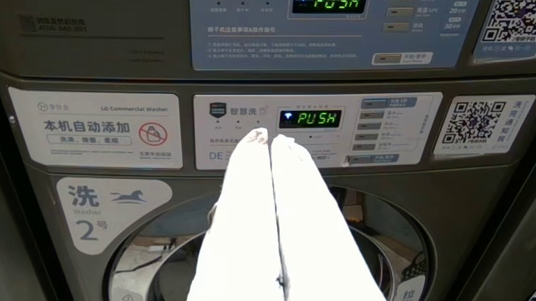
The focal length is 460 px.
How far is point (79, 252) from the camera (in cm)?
66.7
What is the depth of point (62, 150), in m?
0.541
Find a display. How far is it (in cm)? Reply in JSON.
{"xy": [315, 1], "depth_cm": 42.7}
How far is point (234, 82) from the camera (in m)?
0.484
